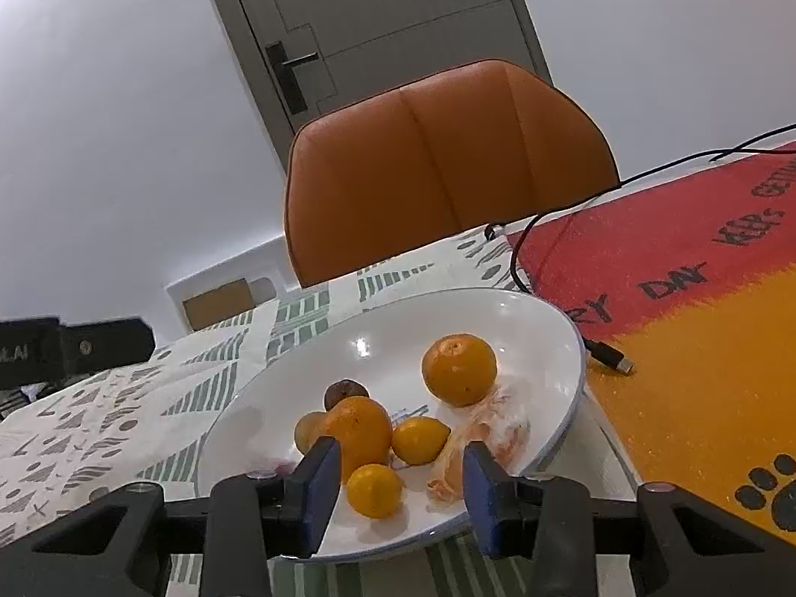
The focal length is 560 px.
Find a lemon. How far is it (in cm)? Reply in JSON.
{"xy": [417, 439], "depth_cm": 25.4}
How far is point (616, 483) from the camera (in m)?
0.200
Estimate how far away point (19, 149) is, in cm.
153.7
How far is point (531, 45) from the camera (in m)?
1.549
